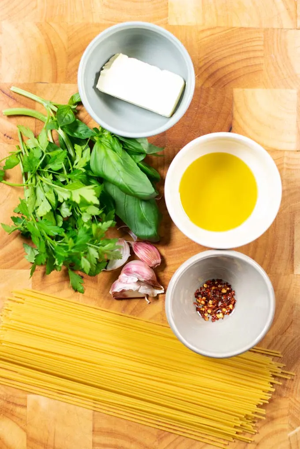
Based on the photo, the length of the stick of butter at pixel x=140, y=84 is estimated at 6.9 cm.
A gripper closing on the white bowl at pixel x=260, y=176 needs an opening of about 9.5 cm.
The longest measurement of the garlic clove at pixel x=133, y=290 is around 4.7 cm.
